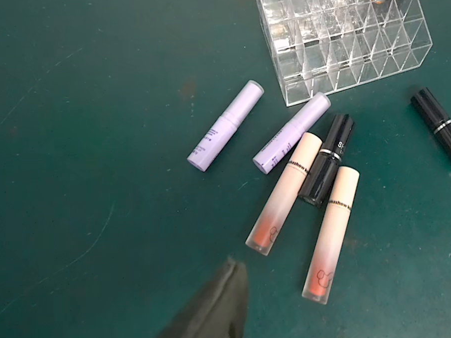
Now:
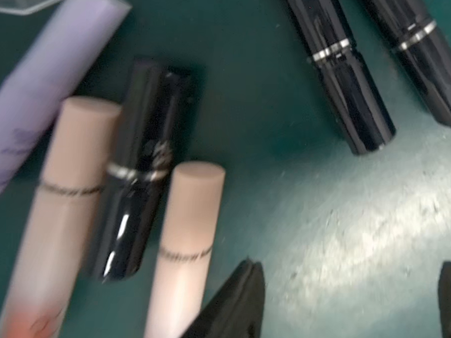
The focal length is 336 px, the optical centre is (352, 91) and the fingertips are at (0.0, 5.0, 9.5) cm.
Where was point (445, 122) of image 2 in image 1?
out of view
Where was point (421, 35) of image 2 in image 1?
[445, 124]
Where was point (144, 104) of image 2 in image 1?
[337, 131]
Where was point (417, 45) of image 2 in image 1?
[444, 128]
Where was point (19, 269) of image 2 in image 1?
[271, 200]
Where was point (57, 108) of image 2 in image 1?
[301, 136]
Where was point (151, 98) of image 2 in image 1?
[339, 126]
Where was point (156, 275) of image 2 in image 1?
[327, 211]
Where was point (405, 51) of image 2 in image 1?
[439, 130]
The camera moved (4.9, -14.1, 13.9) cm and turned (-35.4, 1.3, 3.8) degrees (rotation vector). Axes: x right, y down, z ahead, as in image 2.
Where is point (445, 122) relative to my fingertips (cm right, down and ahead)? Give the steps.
Same point in image 1: out of view, so can't triangulate
Estimated depth ≈ 13.3 cm
Right of the camera = (x - centre x) * depth / focal length = (445 - 352) * 13.3 / 336 = 3.7 cm
Down from the camera = (y - centre y) * depth / focal length = (122 - 91) * 13.3 / 336 = 1.2 cm
Offset = (right, down, depth) - fingertips = (3.7, 1.2, 13.3) - (0.0, 5.0, 9.5) = (3.7, -3.8, 3.8) cm
Between the fingers? no
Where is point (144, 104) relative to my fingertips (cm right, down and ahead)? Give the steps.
Same point in image 1: (337, 131)
Lens distortion: small
With the camera's turn undone = (337, 131) rotated by (35.4, -1.3, -3.8) degrees = (322, -91)
Parallax in y = -91 - 104 = -195 px
Pixels from centre = -91 - 91 = -182 px
Depth = (focal length * move down - pixels from centre * move ahead) / parallax = (336 * (-14.1) - (-182) * 13.9) / (-195) = (-4737.6 - (-2529.8)) / (-195) = -2207.8 / (-195) = 11.3 cm
Right of the camera = (x - centre x) * depth / focal length = (144 - 352) * 11.3 / 336 = -7.0 cm
Down from the camera = (y - centre y) * depth / focal length = (104 - 91) * 11.3 / 336 = 0.4 cm
Offset = (right, down, depth) - fingertips = (-7.0, 0.4, 11.3) - (0.0, 5.0, 9.5) = (-7.0, -4.6, 1.8) cm
Between the fingers? no
